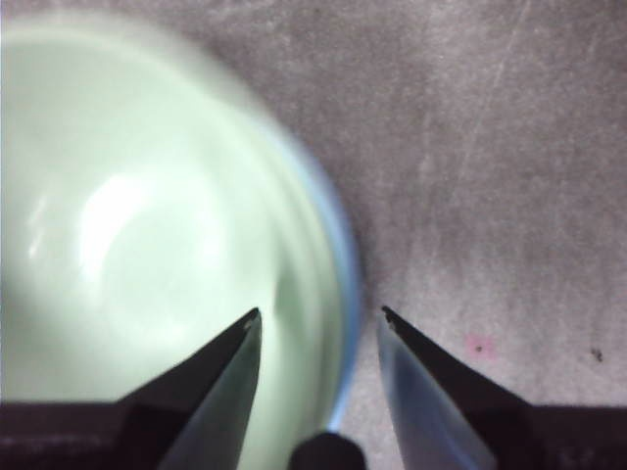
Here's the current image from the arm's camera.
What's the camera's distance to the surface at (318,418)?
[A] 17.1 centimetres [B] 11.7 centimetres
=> A
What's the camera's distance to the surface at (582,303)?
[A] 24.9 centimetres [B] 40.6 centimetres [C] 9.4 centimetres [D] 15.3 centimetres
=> D
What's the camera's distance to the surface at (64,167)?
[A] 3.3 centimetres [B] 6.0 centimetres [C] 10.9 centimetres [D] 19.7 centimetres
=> D
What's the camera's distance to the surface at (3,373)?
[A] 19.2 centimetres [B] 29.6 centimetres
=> A
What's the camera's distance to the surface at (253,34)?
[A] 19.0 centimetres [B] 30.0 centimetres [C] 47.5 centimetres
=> A
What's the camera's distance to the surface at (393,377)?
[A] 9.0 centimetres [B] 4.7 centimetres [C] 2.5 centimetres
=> A
